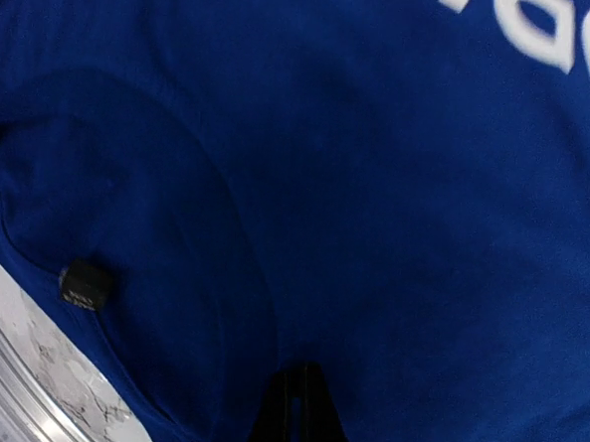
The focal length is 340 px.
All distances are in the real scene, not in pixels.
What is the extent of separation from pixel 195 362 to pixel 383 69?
0.333 ft

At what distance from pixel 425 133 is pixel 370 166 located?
16 mm

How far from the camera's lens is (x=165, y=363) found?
0.102m

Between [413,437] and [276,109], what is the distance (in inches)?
4.27

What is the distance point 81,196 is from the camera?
0.095 metres

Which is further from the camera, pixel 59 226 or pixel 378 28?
pixel 59 226

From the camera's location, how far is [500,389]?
0.085m

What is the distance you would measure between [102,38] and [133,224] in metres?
0.062

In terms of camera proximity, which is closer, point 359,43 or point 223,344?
point 359,43

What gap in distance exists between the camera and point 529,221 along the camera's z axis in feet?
0.253

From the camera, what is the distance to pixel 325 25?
0.077m

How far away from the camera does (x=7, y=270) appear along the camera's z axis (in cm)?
10.8

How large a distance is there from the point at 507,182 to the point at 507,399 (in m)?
0.069

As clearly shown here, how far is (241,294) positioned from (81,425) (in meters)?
0.123

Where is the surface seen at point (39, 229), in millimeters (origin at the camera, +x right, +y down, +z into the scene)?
(-91, 4, 99)

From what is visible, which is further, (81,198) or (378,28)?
(81,198)

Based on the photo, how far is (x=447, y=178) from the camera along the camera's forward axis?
0.261 ft

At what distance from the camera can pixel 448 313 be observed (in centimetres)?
8.5

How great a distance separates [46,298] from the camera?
0.347 ft

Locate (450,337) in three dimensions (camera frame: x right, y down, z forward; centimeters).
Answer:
(4.4, 3.3, 8.6)

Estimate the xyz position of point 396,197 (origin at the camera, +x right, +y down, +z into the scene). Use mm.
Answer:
(25, -6, 83)
